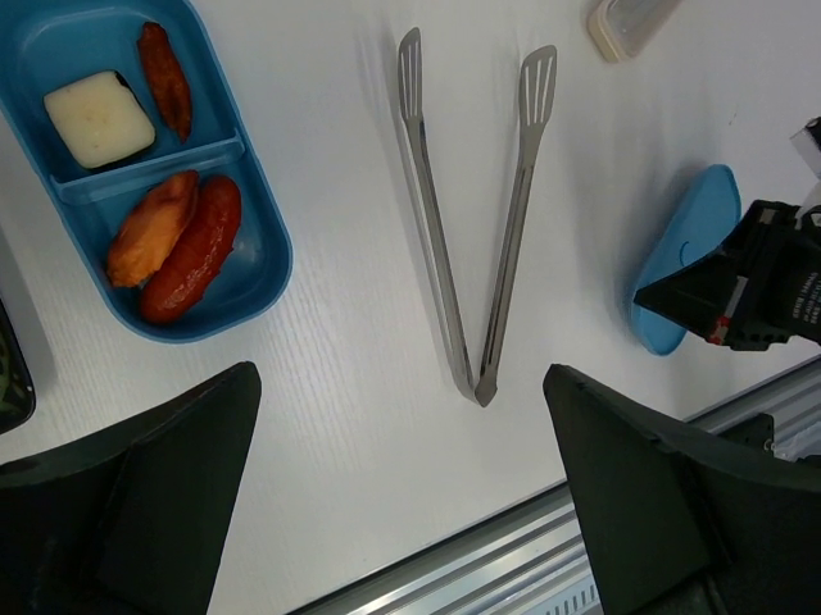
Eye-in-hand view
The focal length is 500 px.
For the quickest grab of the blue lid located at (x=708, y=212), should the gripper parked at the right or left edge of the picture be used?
right
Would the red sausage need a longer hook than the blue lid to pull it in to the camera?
no
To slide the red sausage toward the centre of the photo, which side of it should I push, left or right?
left
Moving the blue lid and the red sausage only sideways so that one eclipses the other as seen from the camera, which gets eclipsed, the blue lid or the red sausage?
the blue lid
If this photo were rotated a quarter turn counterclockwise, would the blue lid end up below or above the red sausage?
above
